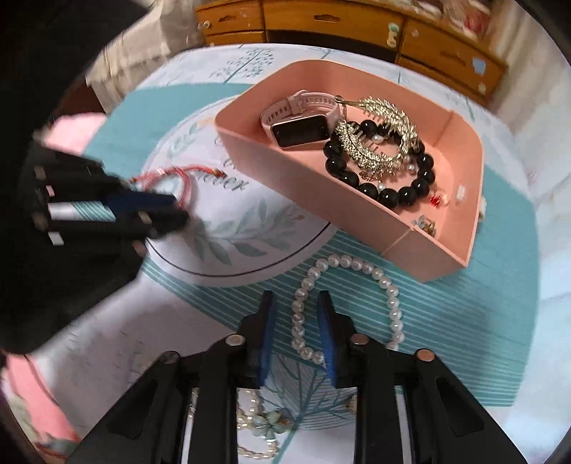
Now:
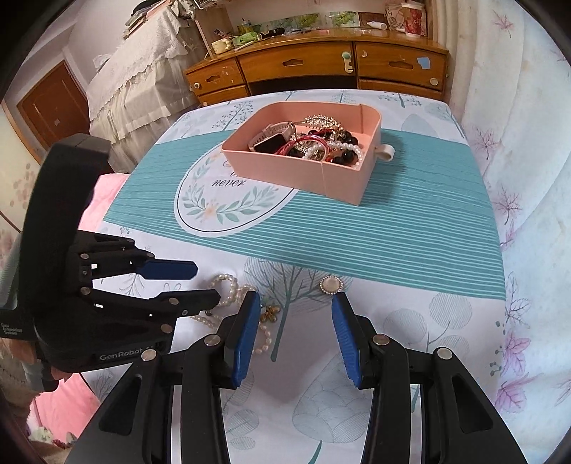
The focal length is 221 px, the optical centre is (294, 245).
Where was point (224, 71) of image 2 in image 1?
[242, 12]
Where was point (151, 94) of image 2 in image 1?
[154, 29]
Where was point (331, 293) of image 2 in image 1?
hidden
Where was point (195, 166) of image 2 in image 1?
[175, 133]
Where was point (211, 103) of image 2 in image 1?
[218, 44]
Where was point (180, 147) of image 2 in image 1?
[162, 99]
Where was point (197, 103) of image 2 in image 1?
[203, 43]
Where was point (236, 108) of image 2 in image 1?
[249, 54]
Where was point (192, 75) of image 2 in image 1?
[204, 12]
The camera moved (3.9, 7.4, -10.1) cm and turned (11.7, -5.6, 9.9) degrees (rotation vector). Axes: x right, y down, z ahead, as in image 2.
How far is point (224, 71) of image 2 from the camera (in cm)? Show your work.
In image 1: (242, 12)
Lens distortion: too large to triangulate
Depth by eye ≈ 74.7 cm
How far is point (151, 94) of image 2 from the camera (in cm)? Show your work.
In image 1: (154, 29)
Lens distortion: too large to triangulate
Depth by eye ≈ 81.5 cm
